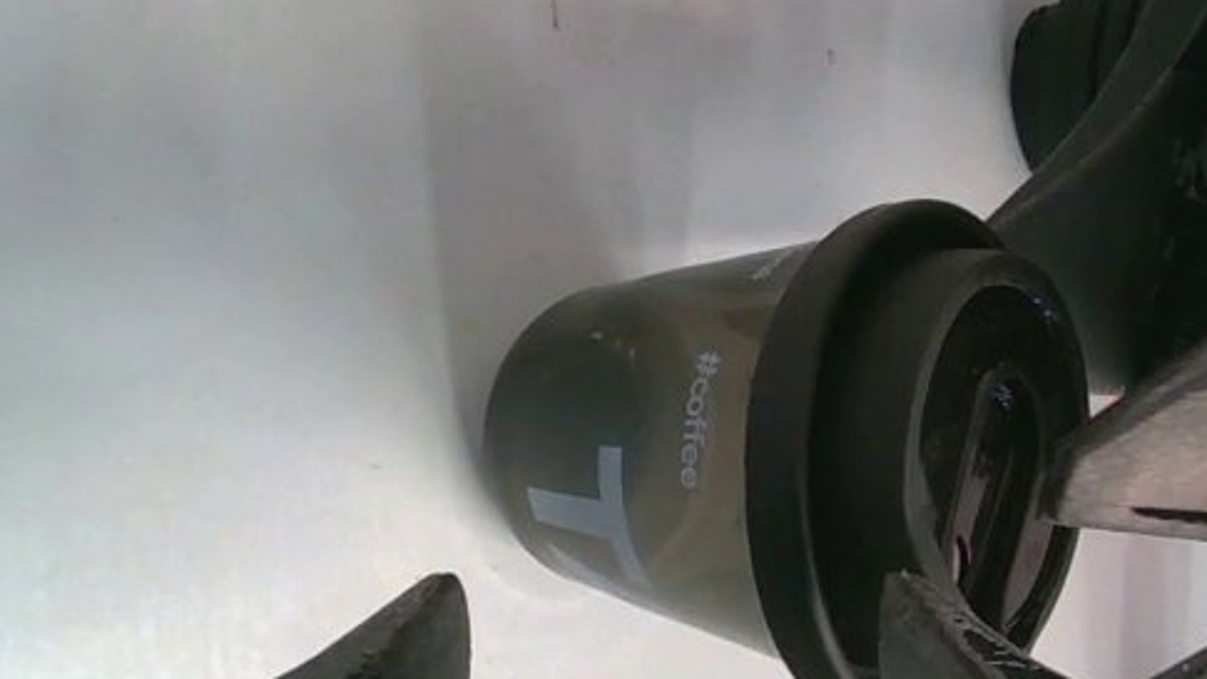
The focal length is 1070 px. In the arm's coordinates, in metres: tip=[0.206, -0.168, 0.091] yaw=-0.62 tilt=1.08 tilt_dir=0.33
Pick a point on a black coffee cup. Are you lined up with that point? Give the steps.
Black coffee cup: pixel (782, 416)
Spot straight below the gripper: (347, 536)
Gap right in the picture: about 0.016 m
Gap up in the picture: about 0.025 m
Picture right, in the arm's axes = (cos(yaw), sin(yaw)) = (cos(-0.62), sin(-0.62)) = (0.814, -0.581)
Picture up, in the arm's axes = (-sin(yaw), cos(yaw)) = (0.581, 0.814)
Move = gap right * picture right + gap up * picture up = 0.016 * (0.814, -0.581) + 0.025 * (0.581, 0.814) = (0.028, 0.011) m
Target = tip + move = (0.206, -0.168) + (0.028, 0.011) = (0.234, -0.157) m
Distance to move = sqrt(0.028^2 + 0.011^2) = 0.030 m
Lined up (within 0.02 m)? 0.030 >= 0.02, so no
